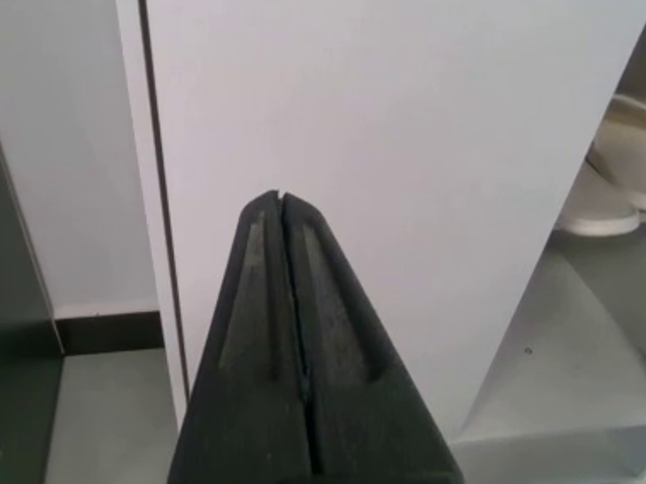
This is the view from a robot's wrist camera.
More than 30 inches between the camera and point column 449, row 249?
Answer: no
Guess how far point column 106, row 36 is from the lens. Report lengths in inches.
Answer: 17.6 inches
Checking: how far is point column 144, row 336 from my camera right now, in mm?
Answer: 672 millimeters
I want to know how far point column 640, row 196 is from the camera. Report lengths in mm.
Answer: 433 millimeters
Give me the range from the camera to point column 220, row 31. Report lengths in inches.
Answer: 8.8 inches
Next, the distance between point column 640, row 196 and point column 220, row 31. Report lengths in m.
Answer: 0.342 meters
